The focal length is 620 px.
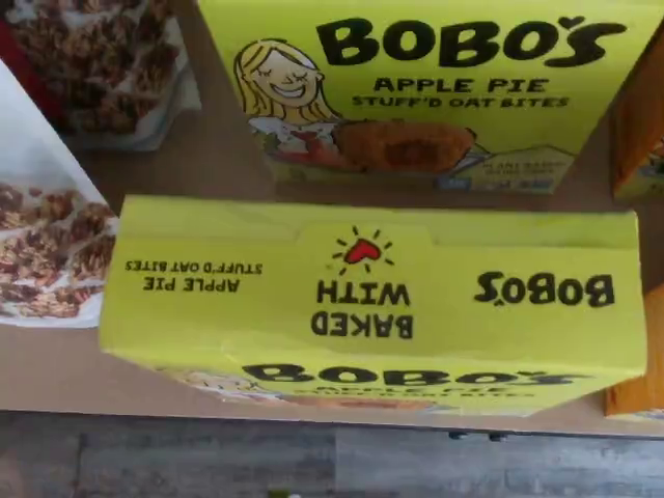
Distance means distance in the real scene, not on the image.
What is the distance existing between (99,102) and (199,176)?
65 mm

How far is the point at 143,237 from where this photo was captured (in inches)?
7.47

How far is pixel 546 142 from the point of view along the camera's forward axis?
11.31 inches

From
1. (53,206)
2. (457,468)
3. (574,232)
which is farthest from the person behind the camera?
(457,468)

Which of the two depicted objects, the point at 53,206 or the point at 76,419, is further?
the point at 76,419

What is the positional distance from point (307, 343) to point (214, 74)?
24.6cm

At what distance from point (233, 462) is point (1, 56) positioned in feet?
2.81

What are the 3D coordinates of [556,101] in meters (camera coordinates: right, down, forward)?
(0.087, -0.064, 0.254)

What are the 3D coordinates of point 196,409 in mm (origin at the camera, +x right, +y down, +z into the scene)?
(-76, 78, 329)

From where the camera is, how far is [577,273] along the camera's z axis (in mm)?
177

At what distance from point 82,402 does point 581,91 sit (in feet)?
0.93

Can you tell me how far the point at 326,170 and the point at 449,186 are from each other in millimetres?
67

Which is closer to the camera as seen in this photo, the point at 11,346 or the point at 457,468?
the point at 11,346

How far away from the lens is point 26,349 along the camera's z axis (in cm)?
34.2

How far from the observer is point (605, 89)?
246 mm

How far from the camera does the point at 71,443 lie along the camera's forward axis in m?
1.05

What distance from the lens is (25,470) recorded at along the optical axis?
105.0 cm

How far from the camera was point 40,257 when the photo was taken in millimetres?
265

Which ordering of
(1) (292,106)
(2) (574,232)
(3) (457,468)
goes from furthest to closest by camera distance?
(3) (457,468) → (1) (292,106) → (2) (574,232)

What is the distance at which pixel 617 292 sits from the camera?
175 mm

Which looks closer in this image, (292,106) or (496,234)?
(496,234)

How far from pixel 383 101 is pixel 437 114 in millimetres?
25

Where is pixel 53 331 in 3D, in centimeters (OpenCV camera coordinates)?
(-15.6, 3.9, 34.3)
